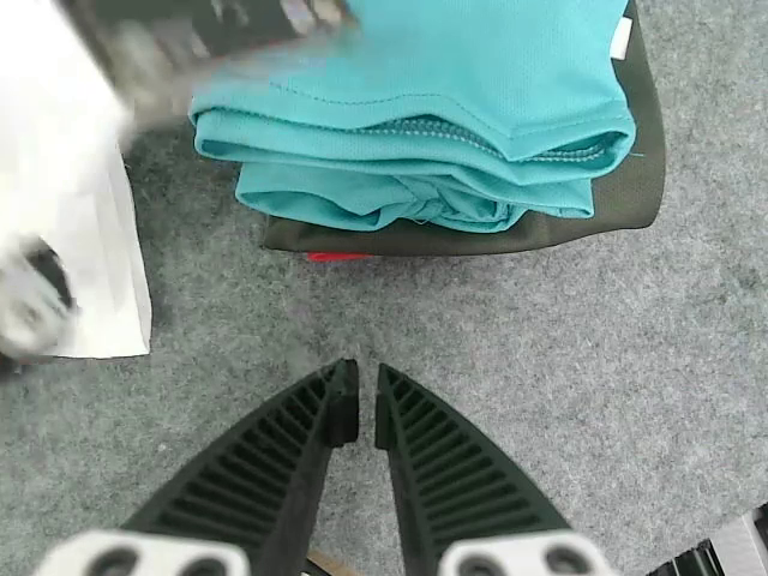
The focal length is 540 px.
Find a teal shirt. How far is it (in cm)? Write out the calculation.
Location: (465, 114)
Edges: (191, 116), (630, 116)
Span in pixels = 630 − 191 = 439 px
Real span ≈ 14.3 cm
Distance from the camera = focal length × real span ÷ span in pixels = 540 × 14.3 ÷ 439 = 17.6 cm
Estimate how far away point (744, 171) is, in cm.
28.1
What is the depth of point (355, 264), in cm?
23.3
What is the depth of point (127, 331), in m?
0.201
